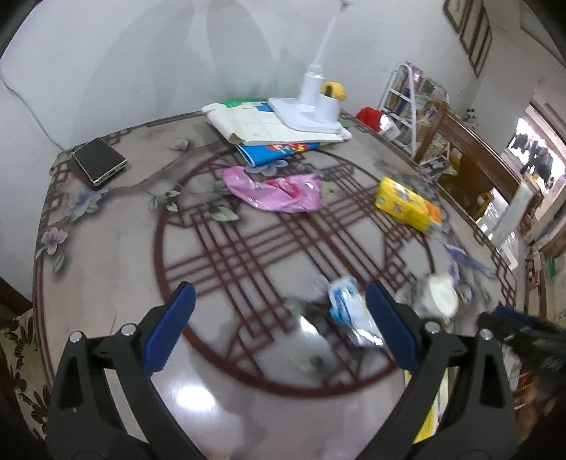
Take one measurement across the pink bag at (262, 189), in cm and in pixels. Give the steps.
Physical size ≈ 12.6 cm
Endpoints: (225, 185), (321, 196)
Size in the image = sqrt((321 - 225)^2 + (196 - 185)^2) = 97 px
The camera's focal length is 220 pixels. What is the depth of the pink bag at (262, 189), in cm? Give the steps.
Distance = focal length * physical size / size in the image = 220 * 12.6 / 97 = 28.6 cm
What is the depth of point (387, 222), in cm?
34.0
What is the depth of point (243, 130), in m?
0.386
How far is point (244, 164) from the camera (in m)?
0.365
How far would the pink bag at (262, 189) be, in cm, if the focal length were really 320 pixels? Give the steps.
Distance = focal length * physical size / size in the image = 320 * 12.6 / 97 = 41.6 cm
